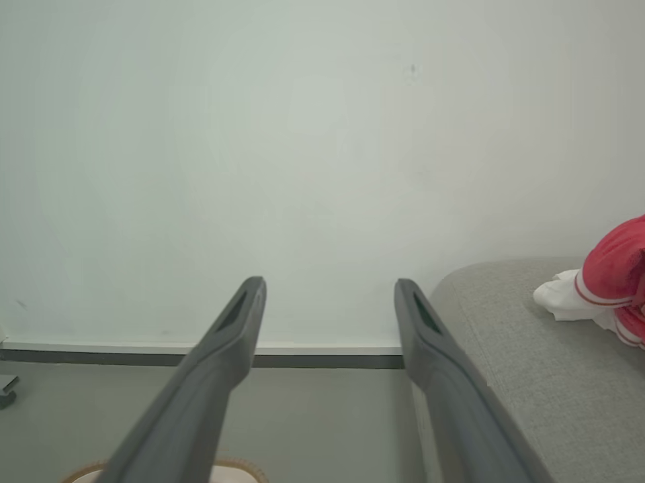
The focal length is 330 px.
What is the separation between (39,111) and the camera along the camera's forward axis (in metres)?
0.58

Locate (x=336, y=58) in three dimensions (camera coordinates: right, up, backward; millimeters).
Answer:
(21, 274, -506)

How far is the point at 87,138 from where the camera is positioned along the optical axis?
23.42 inches

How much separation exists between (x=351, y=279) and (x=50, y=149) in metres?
0.61

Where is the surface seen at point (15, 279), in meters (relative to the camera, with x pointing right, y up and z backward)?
(-0.700, -0.086, -0.740)

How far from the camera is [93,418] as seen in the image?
2.168 ft

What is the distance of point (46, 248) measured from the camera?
2.286ft

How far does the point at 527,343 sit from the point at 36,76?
2.687ft

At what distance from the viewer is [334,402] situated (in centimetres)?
65.3

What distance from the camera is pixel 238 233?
2.085 feet

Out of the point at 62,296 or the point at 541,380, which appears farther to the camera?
the point at 62,296

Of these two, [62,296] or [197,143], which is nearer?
[197,143]

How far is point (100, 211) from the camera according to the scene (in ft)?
2.13

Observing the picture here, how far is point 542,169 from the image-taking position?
0.53 m

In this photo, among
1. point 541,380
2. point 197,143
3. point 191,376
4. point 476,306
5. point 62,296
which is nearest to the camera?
point 191,376

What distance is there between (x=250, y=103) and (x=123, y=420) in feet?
2.19

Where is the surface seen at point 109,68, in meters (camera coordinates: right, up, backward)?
(-0.344, 0.279, -0.547)

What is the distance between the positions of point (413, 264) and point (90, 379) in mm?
800

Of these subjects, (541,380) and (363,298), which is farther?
(363,298)

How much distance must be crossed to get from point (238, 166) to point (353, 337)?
419 mm

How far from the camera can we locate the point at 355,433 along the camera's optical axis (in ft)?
1.91

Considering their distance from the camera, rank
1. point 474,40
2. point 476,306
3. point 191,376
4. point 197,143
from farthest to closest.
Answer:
point 197,143, point 474,40, point 476,306, point 191,376

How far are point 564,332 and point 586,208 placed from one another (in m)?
0.36
